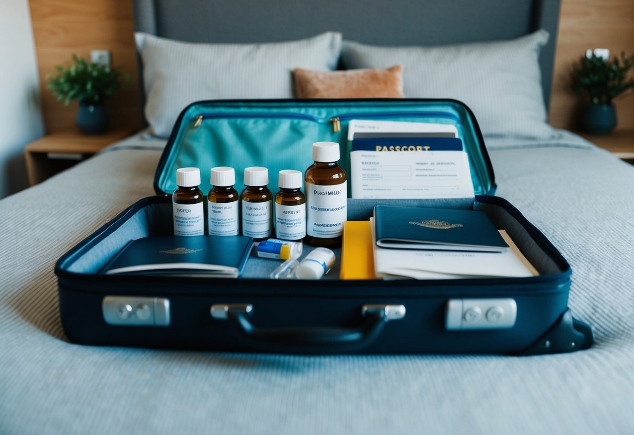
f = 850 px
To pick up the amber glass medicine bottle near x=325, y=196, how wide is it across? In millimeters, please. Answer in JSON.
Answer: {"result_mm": 44}
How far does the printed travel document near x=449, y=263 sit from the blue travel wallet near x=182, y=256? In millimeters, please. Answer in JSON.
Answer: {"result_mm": 263}
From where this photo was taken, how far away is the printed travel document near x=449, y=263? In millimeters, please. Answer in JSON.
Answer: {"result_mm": 819}
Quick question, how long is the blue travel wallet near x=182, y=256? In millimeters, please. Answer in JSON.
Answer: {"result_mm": 148}
